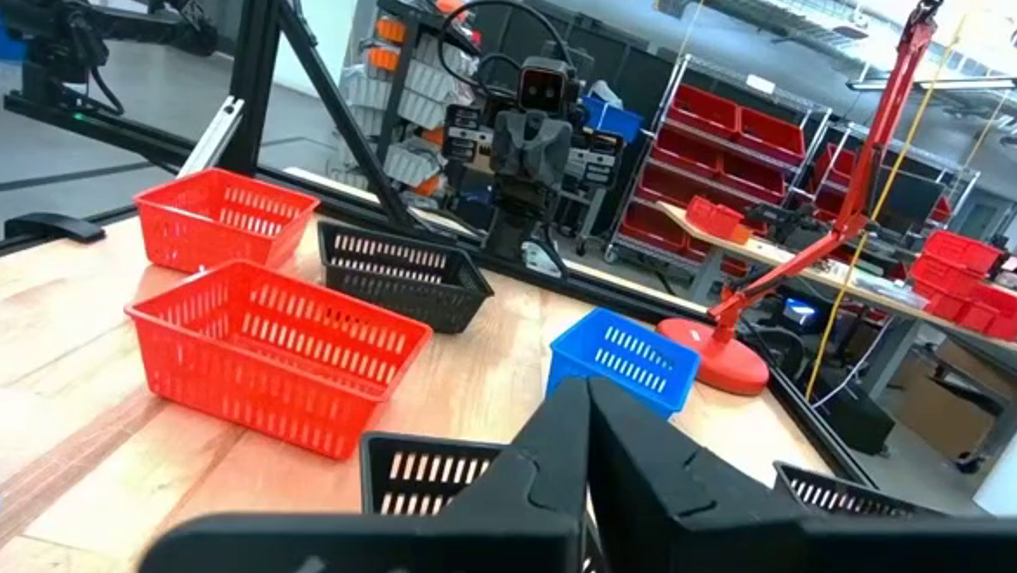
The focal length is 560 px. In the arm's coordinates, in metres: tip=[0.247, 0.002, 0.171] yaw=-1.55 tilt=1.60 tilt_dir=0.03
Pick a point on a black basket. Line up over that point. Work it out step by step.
Black basket: at (405, 283)
Spot straight below the gripper: below the image
Gap right in the image ≈ -0.082 m
Gap up in the image ≈ 0.367 m
Image right, in the arm's axes = (cos(yaw), sin(yaw)) = (cos(-1.55), sin(-1.55)) = (0.021, -1.000)
Image up, in the arm's axes = (-sin(yaw), cos(yaw)) = (1.000, 0.021)
Move = gap right × image right + gap up × image up = -0.082 × (0.021, -1.000) + 0.367 × (1.000, 0.021) = (0.365, 0.090) m
Target = tip + move = (0.247, 0.002) + (0.365, 0.090) = (0.612, 0.092) m
Distance to move = √(0.365² + 0.090²) = 0.376 m
Lined up already (within 0.02 m)? 0.376 ≥ 0.02, so no
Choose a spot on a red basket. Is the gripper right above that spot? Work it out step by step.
Red basket: at (285, 386)
Spot straight below the gripper: below the image
Gap right in the image ≈ -0.107 m
Gap up in the image ≈ 0.177 m
Image right, in the arm's axes = (cos(yaw), sin(yaw)) = (cos(-1.55), sin(-1.55)) = (0.021, -1.000)
Image up, in the arm's axes = (-sin(yaw), cos(yaw)) = (1.000, 0.021)
Move = gap right × image right + gap up × image up = -0.107 × (0.021, -1.000) + 0.177 × (1.000, 0.021) = (0.175, 0.111) m
Target = tip + move = (0.247, 0.002) + (0.175, 0.111) = (0.422, 0.113) m
Distance to move = √(0.175² + 0.111²) = 0.207 m
Lined up (within 0.02 m)? 0.207 ≥ 0.02, so no
